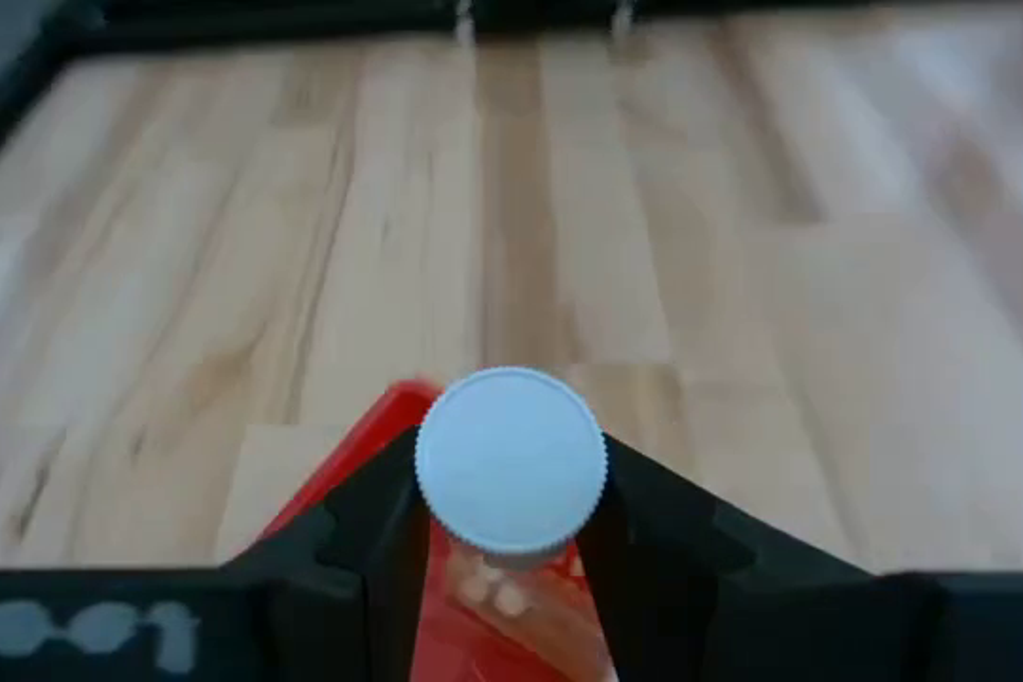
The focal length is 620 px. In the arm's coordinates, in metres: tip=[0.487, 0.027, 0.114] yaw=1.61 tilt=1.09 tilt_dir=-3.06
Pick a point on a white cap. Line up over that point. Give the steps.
White cap: at (512, 461)
Spot straight below the gripper: (506, 455)
Offset right in the picture ≈ 0.000 m
Offset up in the picture ≈ -0.015 m
Picture right, in the arm's axes = (cos(yaw), sin(yaw)) = (cos(1.61), sin(1.61)) = (-0.039, 0.999)
Picture up, in the arm's axes = (-sin(yaw), cos(yaw)) = (-0.999, -0.039)
Move = offset right × picture right + offset up × picture up = 0.000 × (-0.039, 0.999) + (-0.015) × (-0.999, -0.039) = (0.015, 0.001) m
Goal = tip + move = (0.487, 0.027) + (0.015, 0.001) = (0.502, 0.028) m
Distance to move = √(0.015² + 0.001²) = 0.015 m
Lined up already (within 0.02 m)? 0.015 < 0.02, so yes
